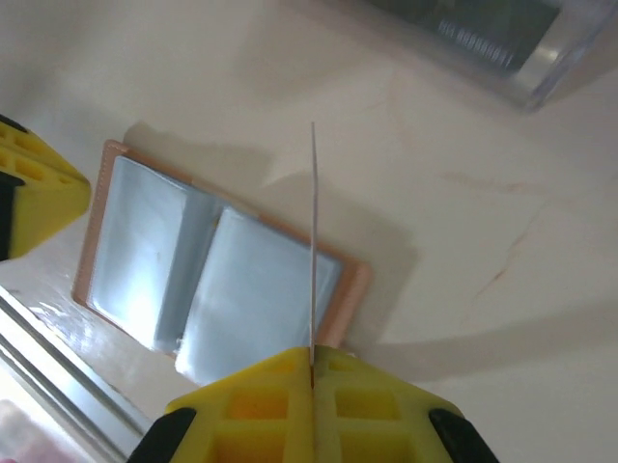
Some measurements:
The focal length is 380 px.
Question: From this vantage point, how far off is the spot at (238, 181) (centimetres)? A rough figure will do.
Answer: It's roughly 18 centimetres from the lens.

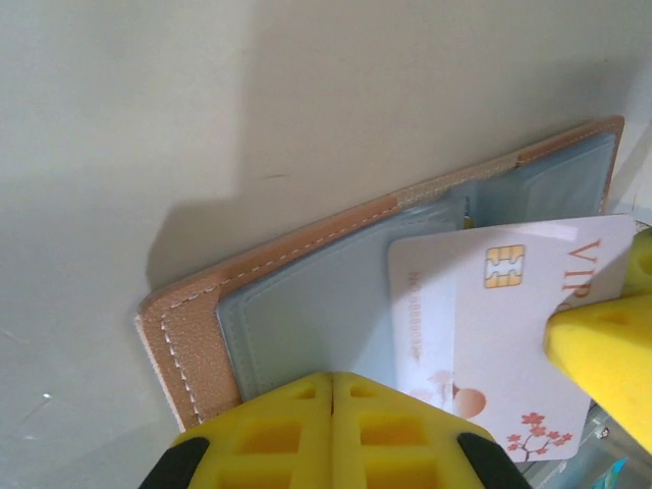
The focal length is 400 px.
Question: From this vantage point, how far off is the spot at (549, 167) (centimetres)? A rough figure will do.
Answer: It's roughly 11 centimetres from the lens.

